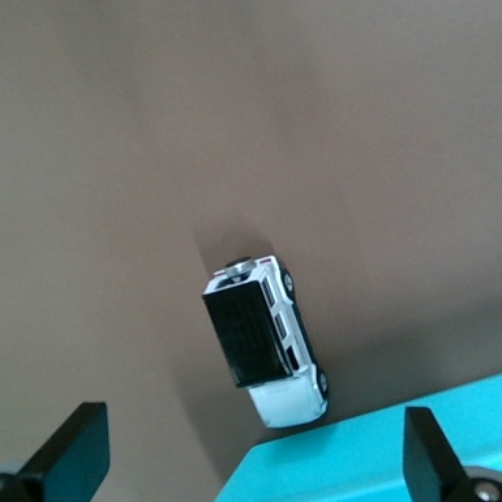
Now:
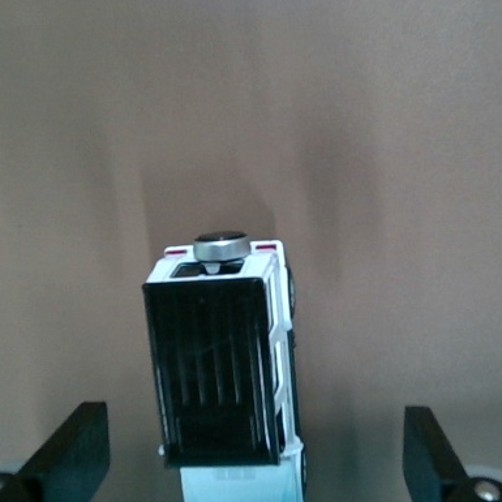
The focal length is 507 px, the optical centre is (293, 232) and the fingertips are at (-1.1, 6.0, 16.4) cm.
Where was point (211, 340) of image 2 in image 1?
[241, 317]
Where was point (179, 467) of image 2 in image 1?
[247, 388]
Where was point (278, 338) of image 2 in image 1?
[280, 309]
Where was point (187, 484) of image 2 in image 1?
[255, 399]
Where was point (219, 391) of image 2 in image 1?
[252, 342]
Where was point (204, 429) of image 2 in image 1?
[249, 364]
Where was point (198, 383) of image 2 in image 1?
[241, 340]
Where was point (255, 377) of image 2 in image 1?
[267, 332]
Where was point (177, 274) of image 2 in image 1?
[219, 286]
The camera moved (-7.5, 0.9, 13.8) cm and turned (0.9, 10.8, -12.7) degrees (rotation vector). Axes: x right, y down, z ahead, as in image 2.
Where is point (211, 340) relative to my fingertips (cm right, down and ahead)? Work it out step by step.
Match in image 1: (241, 317)
Lens distortion: small
Corrected for the turn = (241, 317) rotated by (-0.9, -10.8, 12.7) degrees = (122, 304)
Shift in x = 122 − 211 = -89 px
Pixels from centre = 122 − 293 = -171 px
Depth = (focal length × move right − pixels from centre × move ahead) ÷ shift = (507 × (-7.5) − (-171) × 13.8) ÷ (-89) = (-3802.5 − (-2359.8)) ÷ (-89) = -1442.7 ÷ (-89) = 16.2 cm
Right of the camera = (x − centre x) × depth ÷ focal length = (211 − 293) × 16.2 ÷ 507 = -2.6 cm
Down from the camera = (y − centre y) × depth ÷ focal length = (340 − 232) × 16.2 ÷ 507 = 3.5 cm
Offset = (right, down, depth) − fingertips = (-2.6, 3.5, 16.2) − (-1.1, 6.0, 16.4) = (-1.5, -2.5, -0.2) cm
Between the fingers? no
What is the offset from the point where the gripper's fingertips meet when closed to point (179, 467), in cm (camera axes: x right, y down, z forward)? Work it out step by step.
Match in image 1: (247, 388)
Lens distortion: small
Corrected for the turn = (247, 388) rotated by (-0.9, -10.8, 12.7) degrees = (112, 378)
Shift in y = 378 − 467 = -89 px
Pixels from centre = 378 − 232 = 146 px
Depth = (focal length × move down − pixels from centre × move ahead) ÷ shift = (507 × 0.9 − 146 × 13.8) ÷ (-89) = (456.3 − 2014.8) ÷ (-89) = -1558.5 ÷ (-89) = 17.5 cm
Right of the camera = (x − centre x) × depth ÷ focal length = (179 − 293) × 17.5 ÷ 507 = -3.9 cm
Down from the camera = (y − centre y) × depth ÷ focal length = (467 − 232) × 17.5 ÷ 507 = 8.1 cm
Offset = (right, down, depth) − fingertips = (-3.9, 8.1, 17.5) − (-1.1, 6.0, 16.4) = (-2.8, 2.1, 1.1) cm
Between the fingers? no
